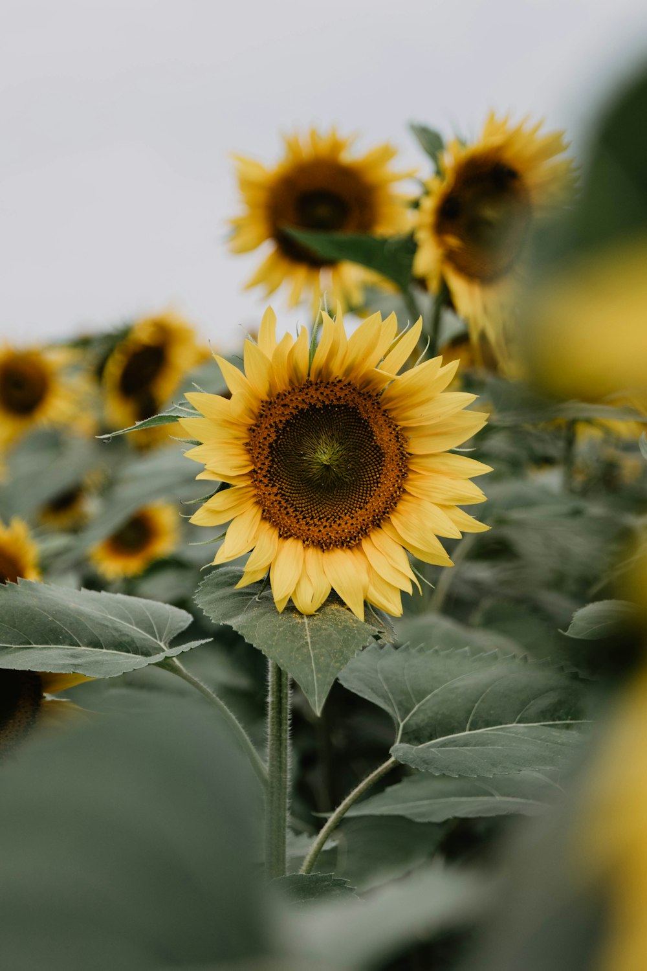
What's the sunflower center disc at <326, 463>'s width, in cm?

10.1 cm

